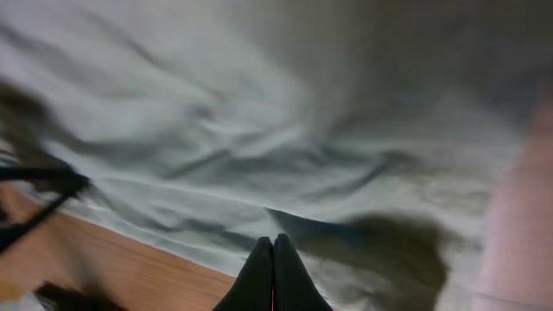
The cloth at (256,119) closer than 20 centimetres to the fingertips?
Yes.
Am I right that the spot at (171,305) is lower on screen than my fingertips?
Yes.
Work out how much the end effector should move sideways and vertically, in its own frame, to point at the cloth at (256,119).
0.9 centimetres left / 2.9 centimetres up.
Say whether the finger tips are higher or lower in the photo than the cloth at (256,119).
Lower.
